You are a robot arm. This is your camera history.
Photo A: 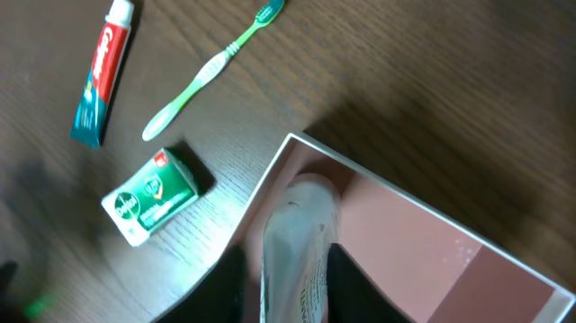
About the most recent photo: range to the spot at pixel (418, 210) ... 0.259 meters.
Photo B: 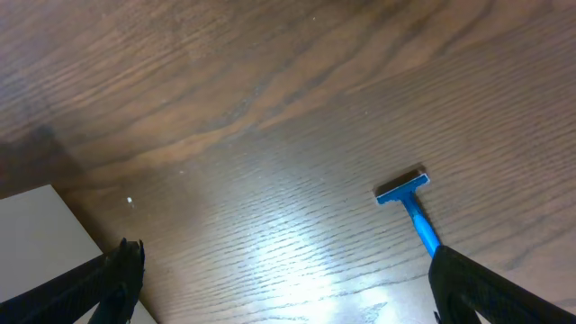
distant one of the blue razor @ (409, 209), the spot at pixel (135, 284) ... The blue razor @ (409, 209).
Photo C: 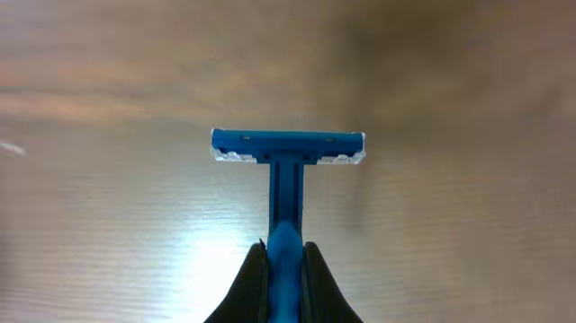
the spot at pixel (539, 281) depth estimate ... 0.181 meters.
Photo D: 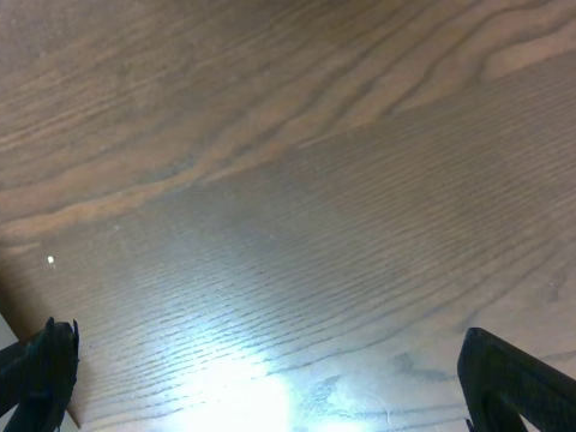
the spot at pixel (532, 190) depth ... 0.304 meters.
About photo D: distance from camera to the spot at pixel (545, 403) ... 0.070 meters.
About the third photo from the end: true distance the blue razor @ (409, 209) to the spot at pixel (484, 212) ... 0.062 meters.
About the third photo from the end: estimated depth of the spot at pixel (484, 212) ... 0.227 meters.
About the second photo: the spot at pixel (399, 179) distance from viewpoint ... 0.231 meters.
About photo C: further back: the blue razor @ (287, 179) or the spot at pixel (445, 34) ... The spot at pixel (445, 34).
